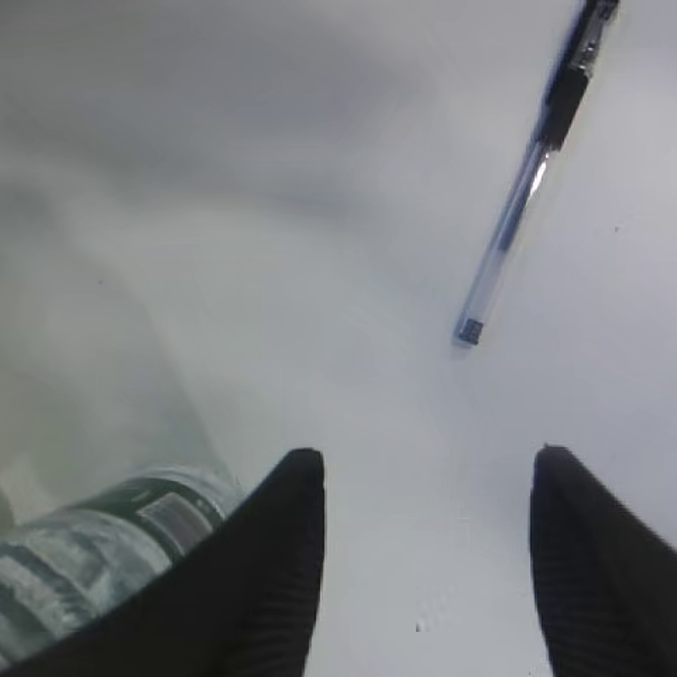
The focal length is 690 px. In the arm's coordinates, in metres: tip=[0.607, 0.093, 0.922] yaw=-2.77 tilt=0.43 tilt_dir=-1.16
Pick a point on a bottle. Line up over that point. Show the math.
Bottle: at (92, 552)
Spot straight below the gripper: (430, 421)
Gap right in the image ≈ -0.080 m
Gap up in the image ≈ -0.023 m
Image right, in the arm's axes = (cos(yaw), sin(yaw)) = (cos(-2.77), sin(-2.77)) = (-0.932, -0.363)
Image up, in the arm's axes = (-sin(yaw), cos(yaw)) = (0.363, -0.932)
Move = gap right × image right + gap up × image up = -0.080 × (-0.932, -0.363) + (-0.023) × (0.363, -0.932) = (0.066, 0.050) m
Goal = tip + move = (0.607, 0.093) + (0.066, 0.050) = (0.673, 0.143) m
Length of the move = √(0.066² + 0.050²) = 0.083 m
Lined up before the move (within 0.02 m)? 0.083 ≥ 0.02, so no
